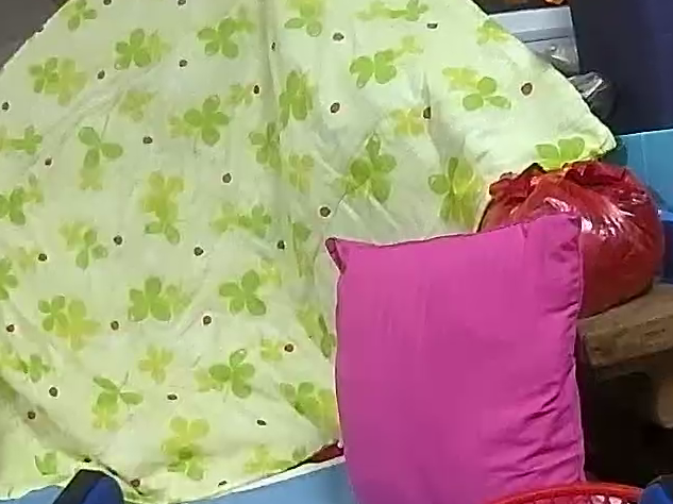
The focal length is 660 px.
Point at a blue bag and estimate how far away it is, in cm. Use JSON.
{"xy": [656, 14], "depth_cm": 74.8}
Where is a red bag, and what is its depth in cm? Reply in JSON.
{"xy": [615, 205], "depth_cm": 68.3}
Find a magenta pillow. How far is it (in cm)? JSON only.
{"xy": [455, 364], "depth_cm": 65.0}
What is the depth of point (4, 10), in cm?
367.5
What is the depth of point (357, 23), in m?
1.10
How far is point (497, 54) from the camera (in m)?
0.95
